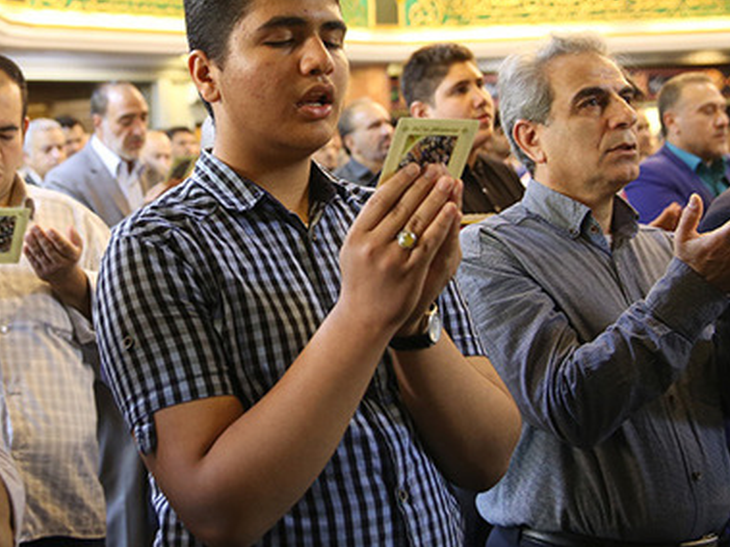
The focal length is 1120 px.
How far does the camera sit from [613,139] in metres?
2.31

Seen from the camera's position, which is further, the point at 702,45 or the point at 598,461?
the point at 702,45

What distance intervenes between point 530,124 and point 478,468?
1036 mm

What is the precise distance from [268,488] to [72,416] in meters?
1.45

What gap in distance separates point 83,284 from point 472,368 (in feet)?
4.46

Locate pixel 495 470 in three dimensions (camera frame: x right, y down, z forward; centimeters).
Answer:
(17, 27, 159)

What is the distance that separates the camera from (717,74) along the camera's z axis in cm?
1567

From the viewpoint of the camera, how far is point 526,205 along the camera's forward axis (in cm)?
240

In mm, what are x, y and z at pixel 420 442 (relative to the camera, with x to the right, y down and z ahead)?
(73, 228, 1579)

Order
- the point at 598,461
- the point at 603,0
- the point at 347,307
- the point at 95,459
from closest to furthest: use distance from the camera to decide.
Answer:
the point at 347,307, the point at 598,461, the point at 95,459, the point at 603,0

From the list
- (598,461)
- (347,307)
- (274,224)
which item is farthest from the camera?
(598,461)

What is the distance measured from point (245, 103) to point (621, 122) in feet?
3.48

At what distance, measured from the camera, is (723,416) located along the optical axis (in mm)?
2312

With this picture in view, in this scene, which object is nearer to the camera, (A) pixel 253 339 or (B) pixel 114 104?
(A) pixel 253 339

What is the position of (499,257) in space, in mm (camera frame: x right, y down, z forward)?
(258, -34, 2231)

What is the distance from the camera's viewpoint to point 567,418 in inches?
80.3

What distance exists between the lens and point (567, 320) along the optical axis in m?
2.18

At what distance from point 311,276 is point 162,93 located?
12142 millimetres

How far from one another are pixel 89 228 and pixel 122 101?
8.36 feet

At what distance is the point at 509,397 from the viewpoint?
1.63 metres

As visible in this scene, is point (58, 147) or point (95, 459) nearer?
point (95, 459)

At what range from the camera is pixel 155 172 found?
22.1ft

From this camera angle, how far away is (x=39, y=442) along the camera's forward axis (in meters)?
2.57
